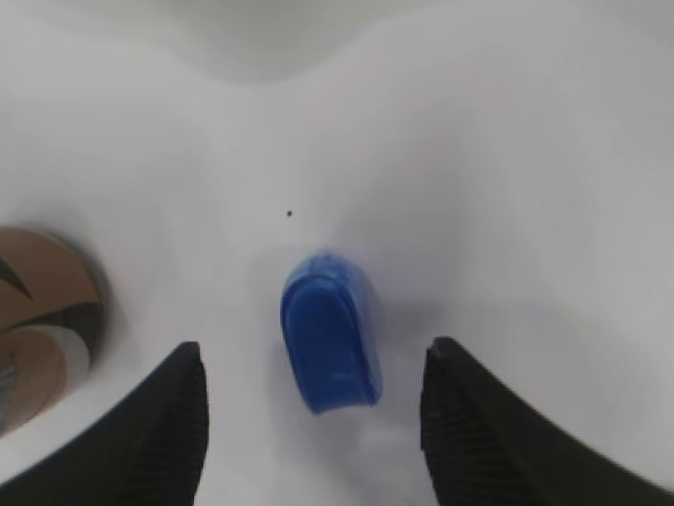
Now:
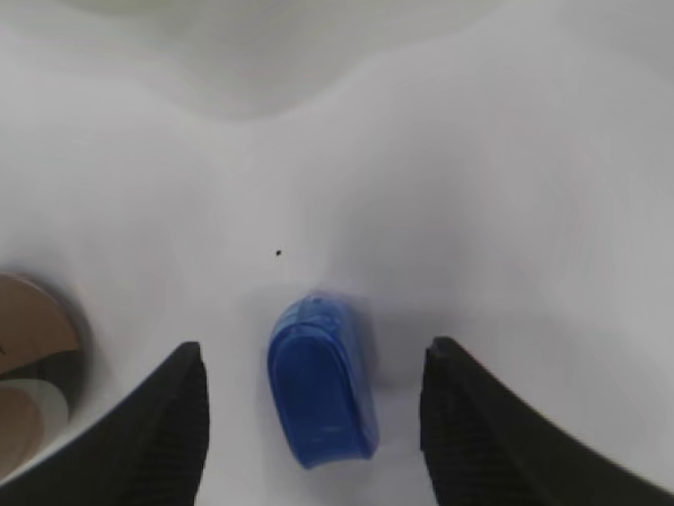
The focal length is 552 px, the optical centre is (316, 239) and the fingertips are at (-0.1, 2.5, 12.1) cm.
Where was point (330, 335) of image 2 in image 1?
[341, 288]
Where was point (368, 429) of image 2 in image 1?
[374, 378]
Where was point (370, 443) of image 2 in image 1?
[375, 391]
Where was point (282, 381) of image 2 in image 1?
[295, 329]
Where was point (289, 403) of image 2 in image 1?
[301, 350]
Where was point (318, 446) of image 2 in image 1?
[327, 392]
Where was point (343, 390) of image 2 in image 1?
[352, 340]
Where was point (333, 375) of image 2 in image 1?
[343, 326]
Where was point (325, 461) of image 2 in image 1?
[333, 407]
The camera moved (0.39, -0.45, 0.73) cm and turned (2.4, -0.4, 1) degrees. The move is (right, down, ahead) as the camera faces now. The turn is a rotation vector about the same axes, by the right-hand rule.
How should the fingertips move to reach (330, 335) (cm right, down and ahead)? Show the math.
Match in image 1: (341, 288)
Lens distortion: small
Without the rotation = (341, 288) rotated by (-2.4, 0.4, -1) degrees = (346, 311)
Disparity in y = 311 - 335 = -24 px
Pixels from centre = 311 - 239 = 72 px
Depth = (focal length * move down - pixels from centre * move ahead) / disparity = (552 * (-0.45) - 72 * 0.73) / (-24) = (-248.4 - 52.56) / (-24) = -300.96 / (-24) = 12.5 cm
Right of the camera = (x - centre x) * depth / focal length = (330 - 316) * 12.5 / 552 = 0.3 cm
Down from the camera = (y - centre y) * depth / focal length = (335 - 239) * 12.5 / 552 = 2.2 cm
Offset = (right, down, depth) - fingertips = (0.3, 2.2, 12.5) - (-0.1, 2.5, 12.1) = (0.4, -0.3, 0.4) cm
Would closing now pinch that exact spot? yes
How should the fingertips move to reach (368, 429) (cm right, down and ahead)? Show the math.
Match in image 1: (374, 378)
Lens distortion: small
Without the rotation = (374, 378) rotated by (-2.4, 0.4, -1) degrees = (381, 402)
Disparity in y = 402 - 429 = -27 px
Pixels from centre = 402 - 239 = 163 px
Depth = (focal length * move down - pixels from centre * move ahead) / disparity = (552 * (-0.45) - 163 * 0.73) / (-27) = (-248.4 - 118.99) / (-27) = -367.39 / (-27) = 13.6 cm
Right of the camera = (x - centre x) * depth / focal length = (368 - 316) * 13.6 / 552 = 1.3 cm
Down from the camera = (y - centre y) * depth / focal length = (429 - 239) * 13.6 / 552 = 4.7 cm
Offset = (right, down, depth) - fingertips = (1.3, 4.7, 13.6) - (-0.1, 2.5, 12.1) = (1.4, 2.2, 1.5) cm
Would closing now pinch that exact spot? no
